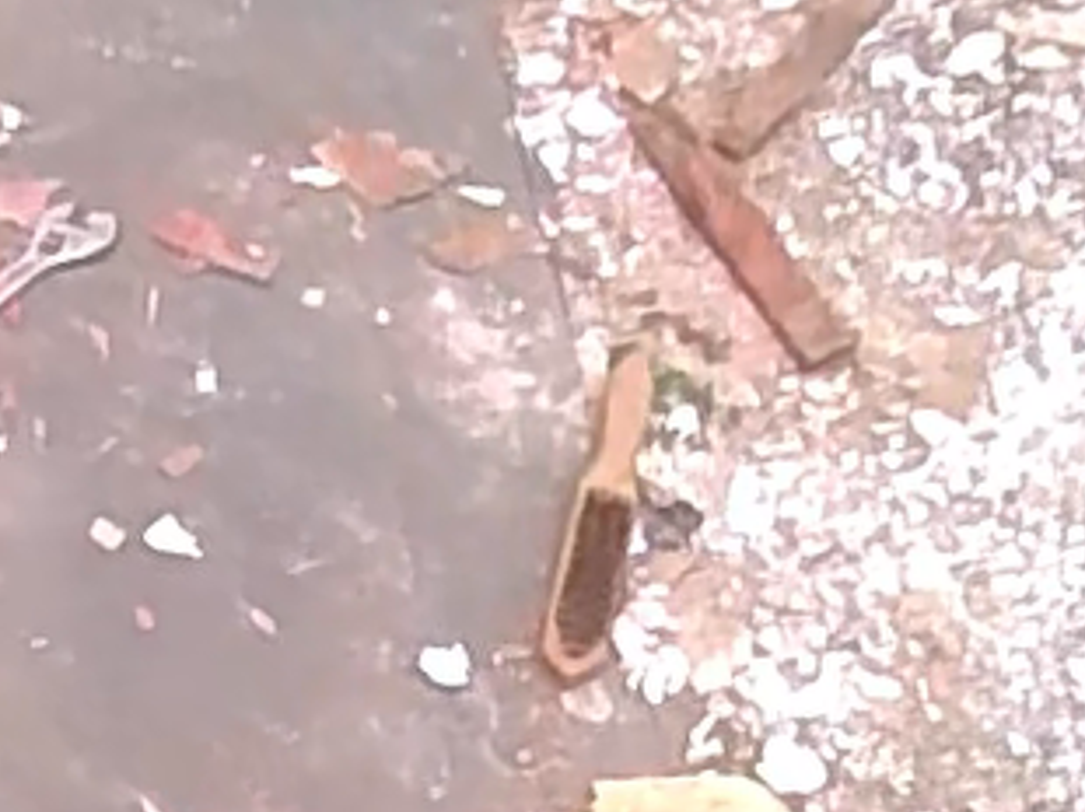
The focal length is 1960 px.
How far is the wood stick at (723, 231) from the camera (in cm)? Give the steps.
Endpoints: (628, 94), (828, 367)
Real span ≈ 24.1 cm
Span in pixels = √((828 - 628)² + (367 - 94)²) = 338 px
Depth = focal length · real span / span in pixels = 1960 · 24.1 / 338 = 139.8 cm
